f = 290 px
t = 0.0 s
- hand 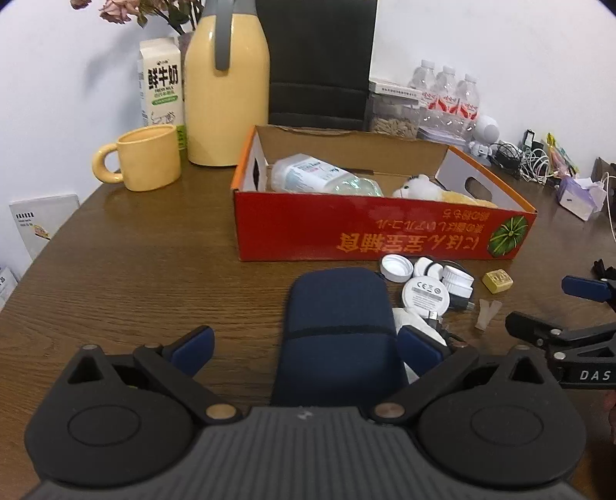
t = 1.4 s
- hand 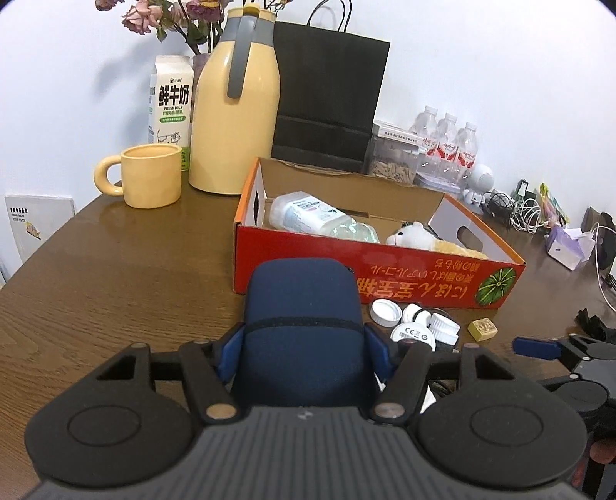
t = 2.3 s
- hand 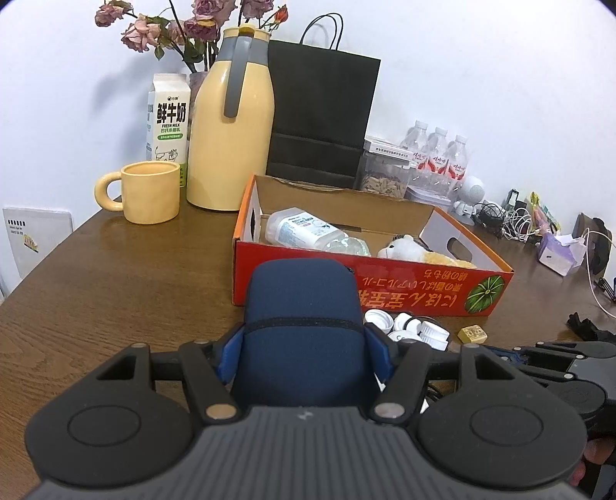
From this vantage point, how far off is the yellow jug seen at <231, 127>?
approx. 38.9 centimetres

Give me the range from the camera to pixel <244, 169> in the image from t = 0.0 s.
approx. 24.9 centimetres

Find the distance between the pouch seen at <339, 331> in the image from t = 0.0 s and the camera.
approx. 15.9 centimetres

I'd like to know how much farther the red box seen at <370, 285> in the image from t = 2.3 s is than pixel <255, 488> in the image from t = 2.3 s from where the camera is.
approx. 22.8 centimetres

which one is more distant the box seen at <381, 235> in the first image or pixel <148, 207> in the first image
pixel <148, 207> in the first image

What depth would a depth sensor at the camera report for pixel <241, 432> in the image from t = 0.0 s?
approx. 5.1 centimetres

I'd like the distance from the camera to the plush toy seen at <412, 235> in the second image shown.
approx. 32.7 centimetres

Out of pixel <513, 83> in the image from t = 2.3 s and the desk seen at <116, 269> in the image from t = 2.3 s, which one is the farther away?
pixel <513, 83> in the image from t = 2.3 s

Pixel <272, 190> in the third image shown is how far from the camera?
approx. 43.6 centimetres

